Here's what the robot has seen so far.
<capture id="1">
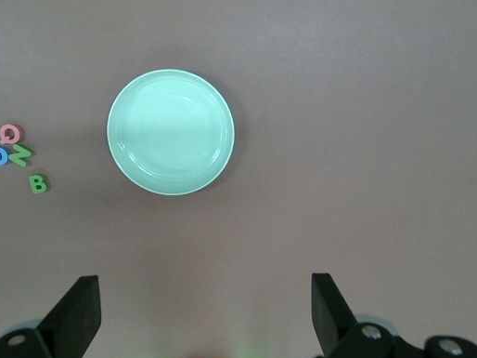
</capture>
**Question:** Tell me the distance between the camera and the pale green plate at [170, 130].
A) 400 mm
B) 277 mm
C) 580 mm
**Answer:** C)

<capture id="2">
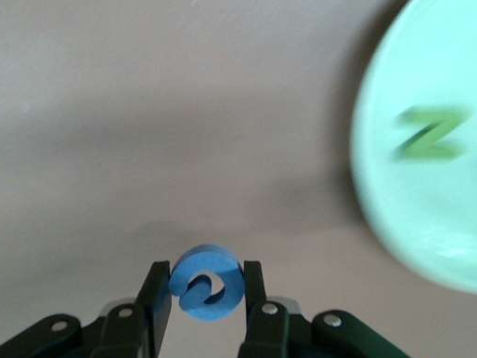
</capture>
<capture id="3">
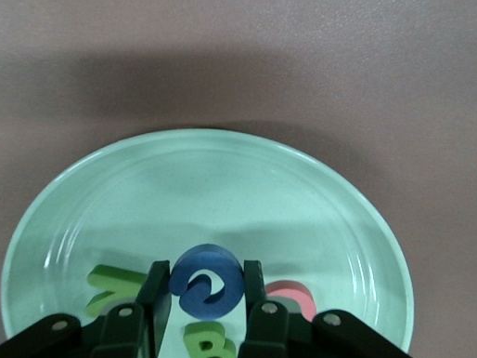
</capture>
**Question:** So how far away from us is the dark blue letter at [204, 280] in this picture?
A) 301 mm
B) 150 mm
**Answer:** B)

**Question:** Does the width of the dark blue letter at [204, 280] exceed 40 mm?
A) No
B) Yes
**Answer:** A)

